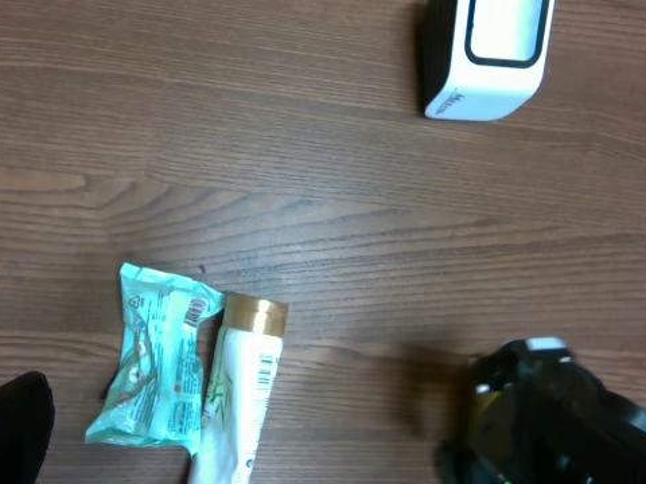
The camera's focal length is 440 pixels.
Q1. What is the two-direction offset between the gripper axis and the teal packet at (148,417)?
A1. left 8.8cm, then down 17.1cm

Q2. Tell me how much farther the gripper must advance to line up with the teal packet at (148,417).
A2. 14.8cm

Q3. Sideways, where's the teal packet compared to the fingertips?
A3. left 8.8cm

